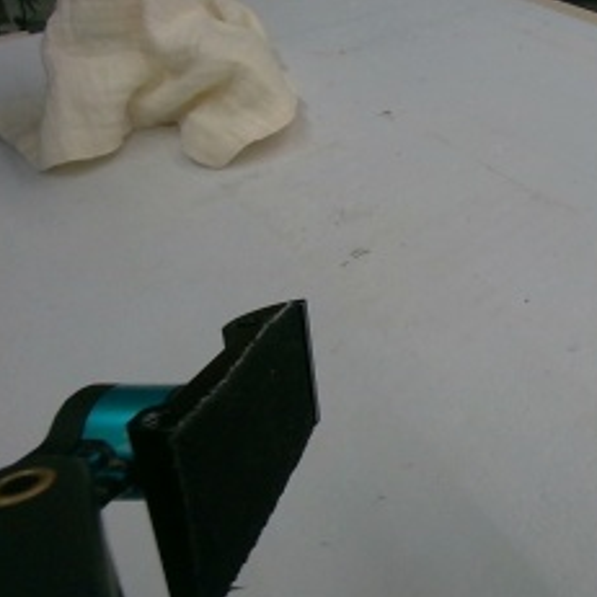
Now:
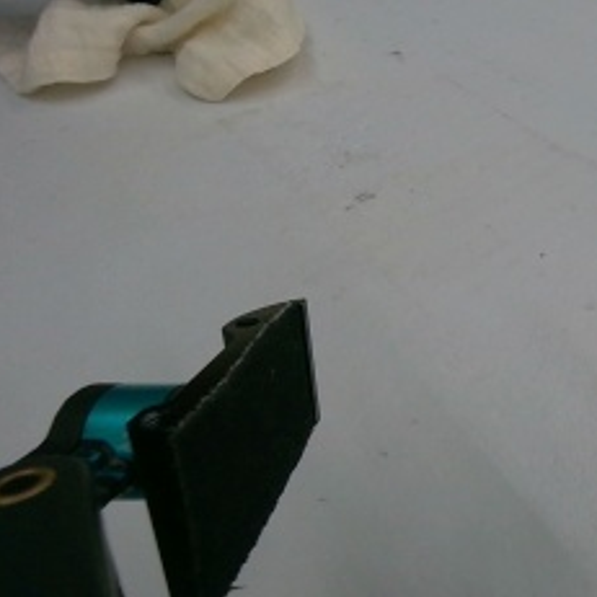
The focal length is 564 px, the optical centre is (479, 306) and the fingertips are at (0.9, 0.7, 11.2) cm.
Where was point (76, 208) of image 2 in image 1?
[90, 275]
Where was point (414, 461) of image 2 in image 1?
[409, 501]
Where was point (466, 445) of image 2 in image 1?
[457, 485]
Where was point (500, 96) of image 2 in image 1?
[484, 150]
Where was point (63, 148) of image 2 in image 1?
[76, 219]
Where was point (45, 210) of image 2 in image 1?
[61, 279]
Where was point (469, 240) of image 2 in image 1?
[458, 289]
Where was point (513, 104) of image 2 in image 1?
[496, 157]
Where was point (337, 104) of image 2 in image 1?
[332, 165]
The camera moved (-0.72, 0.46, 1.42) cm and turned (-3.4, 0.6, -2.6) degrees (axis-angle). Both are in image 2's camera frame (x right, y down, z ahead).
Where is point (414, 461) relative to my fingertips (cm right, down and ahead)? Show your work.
In image 1: (409, 501)
Lens distortion: small
Without the rotation = (409, 501) rotated by (3.4, -0.6, 2.6) degrees = (396, 461)
Disparity in x = 396 - 414 = -18 px
Pixels from centre = 396 - 479 = -83 px
Depth = (focal length · move right - pixels from centre · move ahead) / disparity = (564 · (-0.72) - (-83) · 1.42) / (-18) = (-406.08 - (-117.86)) / (-18) = -288.22 / (-18) = 16.0 cm
Right of the camera = (x - centre x) · depth / focal length = (414 - 479) · 16.0 / 564 = -1.8 cm
Down from the camera = (y - centre y) · depth / focal length = (461 - 306) · 16.0 / 564 = 4.4 cm
Offset = (right, down, depth) - fingertips = (-1.8, 4.4, 16.0) - (0.9, 0.7, 11.2) = (-2.7, 3.7, 4.8) cm
Is that point where the fingertips would close? no
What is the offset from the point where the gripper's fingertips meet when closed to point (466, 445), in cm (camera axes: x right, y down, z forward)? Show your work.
In image 1: (457, 485)
Lens distortion: small
Without the rotation = (457, 485) rotated by (3.4, -0.6, 2.6) degrees = (444, 448)
Disparity in x = 444 - 466 = -22 px
Pixels from centre = 444 - 479 = -35 px
Depth = (focal length · move right - pixels from centre · move ahead) / disparity = (564 · (-0.72) - (-35) · 1.42) / (-22) = (-406.08 - (-49.7)) / (-22) = -356.38 / (-22) = 16.2 cm
Right of the camera = (x - centre x) · depth / focal length = (466 - 479) · 16.2 / 564 = -0.4 cm
Down from the camera = (y - centre y) · depth / focal length = (445 - 306) · 16.2 / 564 = 4.0 cm
Offset = (right, down, depth) - fingertips = (-0.4, 4.0, 16.2) - (0.9, 0.7, 11.2) = (-1.3, 3.3, 5.0) cm
Is that point where the fingertips would close? no
